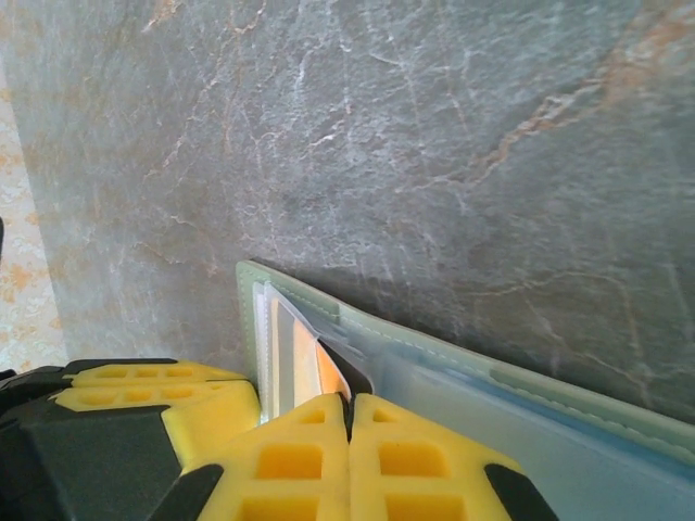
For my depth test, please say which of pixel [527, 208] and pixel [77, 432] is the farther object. pixel [77, 432]
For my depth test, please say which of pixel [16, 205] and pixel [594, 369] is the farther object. pixel [16, 205]
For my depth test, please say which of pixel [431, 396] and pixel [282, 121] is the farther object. pixel [282, 121]
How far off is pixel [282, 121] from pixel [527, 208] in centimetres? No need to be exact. 8 centimetres
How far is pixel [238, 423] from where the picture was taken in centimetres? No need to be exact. 15 centimetres
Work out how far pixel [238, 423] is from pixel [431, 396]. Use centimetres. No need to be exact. 9 centimetres
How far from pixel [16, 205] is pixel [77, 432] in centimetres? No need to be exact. 50 centimetres
